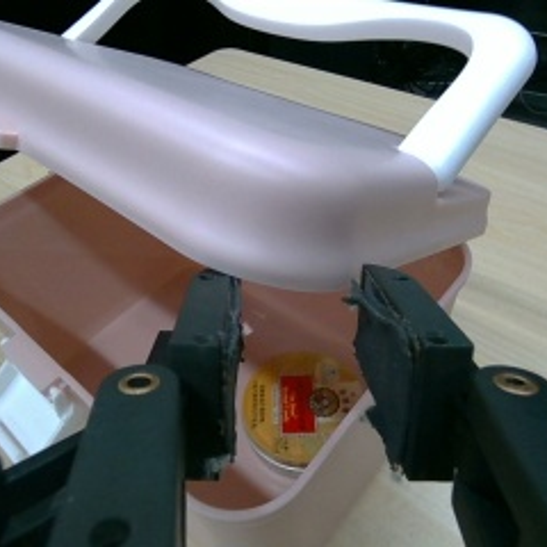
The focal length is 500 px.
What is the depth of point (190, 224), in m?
0.092
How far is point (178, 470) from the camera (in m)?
0.054
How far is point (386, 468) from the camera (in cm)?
27.2
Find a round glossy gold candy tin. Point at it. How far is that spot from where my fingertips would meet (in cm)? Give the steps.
Where the fingertips would meet: pixel (295, 301), depth: about 11.2 cm
Round glossy gold candy tin: pixel (301, 393), depth: about 28.2 cm
Forward = object depth - fingertip depth = 28.2 - 11.2 = 17.0 cm
Right of the fingertips: about 1.7 cm
Down from the fingertips: about 6.2 cm
Total distance = sqrt(forward^2 + right^2 + down^2) = sqrt(17.0^2 + 1.7^2 + 6.2^2) = 18.2 cm
